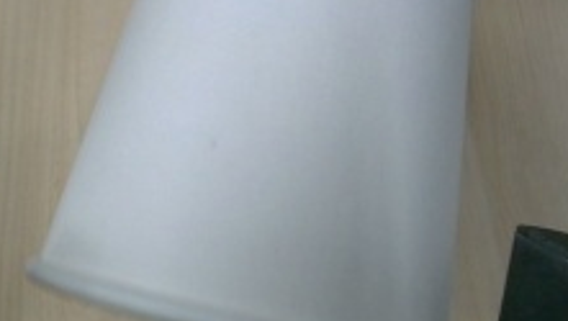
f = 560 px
- Say whether the surface at (559,209) sits closer to the lens than the surface at (8,152) does.
- Yes
- Hey, which is nearer the camera, the surface at (57,1) or the surface at (541,142)?
- The surface at (541,142)
- Say the depth of the surface at (73,306). In centimetres, please.
- Roughly 20.8 centimetres
- Next: the surface at (26,211) or the surface at (499,60), which is closer to the camera?
- The surface at (499,60)
- Between the surface at (26,211) and the surface at (73,306), how far is it, in centimetres?
- Roughly 5.2 centimetres
- Distance between the surface at (8,152) and the surface at (541,142) please
In centimetres, please.
- Roughly 21.3 centimetres
